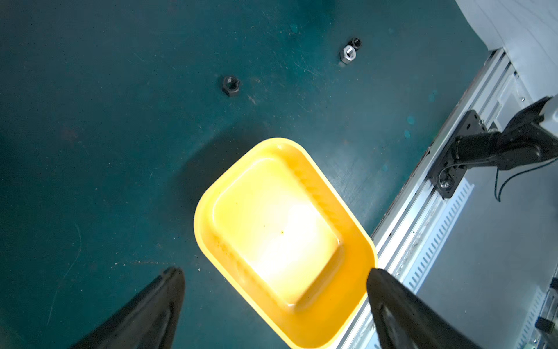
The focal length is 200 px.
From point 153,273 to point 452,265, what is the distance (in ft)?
1.785

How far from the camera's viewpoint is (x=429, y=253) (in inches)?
15.08

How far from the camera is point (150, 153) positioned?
25.4 centimetres

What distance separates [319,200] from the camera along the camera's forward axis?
301 millimetres

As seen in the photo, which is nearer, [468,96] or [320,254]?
[320,254]

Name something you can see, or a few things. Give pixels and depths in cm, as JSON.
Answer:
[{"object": "silver nut", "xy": [348, 54], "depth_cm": 34.2}, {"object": "yellow-orange storage box", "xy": [271, 226], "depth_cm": 29.4}]

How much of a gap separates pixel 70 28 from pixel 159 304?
32.9cm

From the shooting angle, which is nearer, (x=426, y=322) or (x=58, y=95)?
(x=426, y=322)

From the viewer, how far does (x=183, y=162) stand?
0.265 m

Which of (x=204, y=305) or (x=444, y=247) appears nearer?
(x=204, y=305)

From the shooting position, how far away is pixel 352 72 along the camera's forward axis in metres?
0.349

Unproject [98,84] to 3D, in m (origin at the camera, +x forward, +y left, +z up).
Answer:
(0.240, 0.219, 0.097)

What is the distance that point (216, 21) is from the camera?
284mm

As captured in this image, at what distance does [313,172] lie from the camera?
25.7 centimetres

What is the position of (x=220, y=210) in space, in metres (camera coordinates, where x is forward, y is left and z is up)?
(0.273, 0.078, -0.054)

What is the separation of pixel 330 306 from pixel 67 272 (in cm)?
33.2

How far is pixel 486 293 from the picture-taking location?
0.426 m

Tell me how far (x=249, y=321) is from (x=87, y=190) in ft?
0.873
